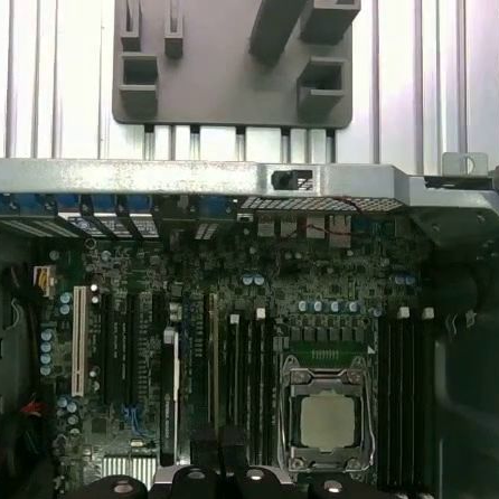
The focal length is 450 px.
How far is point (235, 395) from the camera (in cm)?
35.6
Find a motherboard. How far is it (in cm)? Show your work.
Location: (246, 329)
Opposite edges: (39, 359), (380, 347)
Size in the image = √((380 - 39)² + (359 - 347)²) = 341 px
Real size ≈ 27.5 cm
Depth = focal length · real size / size in the image = 450 · 27.5 / 341 = 36.3 cm
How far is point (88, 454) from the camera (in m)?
0.353
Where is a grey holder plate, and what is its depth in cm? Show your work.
Location: (186, 67)
Opposite edges: (115, 59), (350, 64)
Size in the image = √((350 - 115)² + (64 - 59)²) = 235 px
Real size ≈ 18.4 cm
Depth = focal length · real size / size in the image = 450 · 18.4 / 235 = 35.2 cm
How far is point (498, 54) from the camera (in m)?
0.394
